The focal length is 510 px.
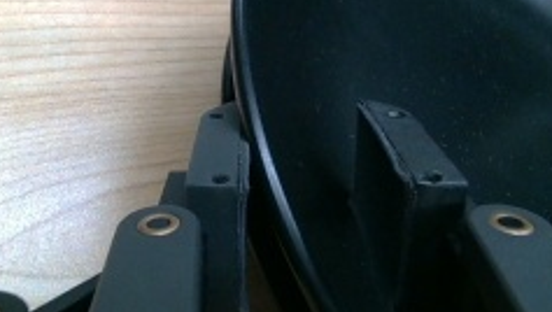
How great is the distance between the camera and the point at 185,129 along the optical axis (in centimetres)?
15.4

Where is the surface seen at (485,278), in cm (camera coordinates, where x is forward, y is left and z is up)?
(6.5, -2.6, -1.5)

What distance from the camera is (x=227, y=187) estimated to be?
0.077 m

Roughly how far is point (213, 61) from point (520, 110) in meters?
0.120

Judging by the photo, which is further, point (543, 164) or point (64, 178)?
point (543, 164)

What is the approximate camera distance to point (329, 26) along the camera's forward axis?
160mm

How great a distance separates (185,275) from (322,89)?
0.300ft

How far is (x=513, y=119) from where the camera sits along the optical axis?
0.640ft

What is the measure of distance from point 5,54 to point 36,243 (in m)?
0.055

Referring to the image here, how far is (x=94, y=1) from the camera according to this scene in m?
0.158

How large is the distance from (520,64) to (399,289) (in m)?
0.158

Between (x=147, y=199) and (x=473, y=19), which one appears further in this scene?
(x=473, y=19)

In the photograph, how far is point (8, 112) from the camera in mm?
130

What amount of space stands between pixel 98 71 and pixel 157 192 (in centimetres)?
4.1

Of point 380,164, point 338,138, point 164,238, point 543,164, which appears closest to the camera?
point 164,238

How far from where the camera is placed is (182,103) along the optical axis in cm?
15.7

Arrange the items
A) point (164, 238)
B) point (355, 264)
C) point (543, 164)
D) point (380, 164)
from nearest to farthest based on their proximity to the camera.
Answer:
point (164, 238)
point (380, 164)
point (355, 264)
point (543, 164)

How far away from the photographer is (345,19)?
0.166 m

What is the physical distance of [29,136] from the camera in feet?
0.427

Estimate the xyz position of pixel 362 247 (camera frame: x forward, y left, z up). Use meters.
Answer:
(0.118, -0.020, -0.021)

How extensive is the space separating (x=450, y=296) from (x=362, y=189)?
0.030 metres

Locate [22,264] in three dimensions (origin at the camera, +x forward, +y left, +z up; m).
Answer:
(0.117, 0.059, -0.025)

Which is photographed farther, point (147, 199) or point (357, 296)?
point (147, 199)
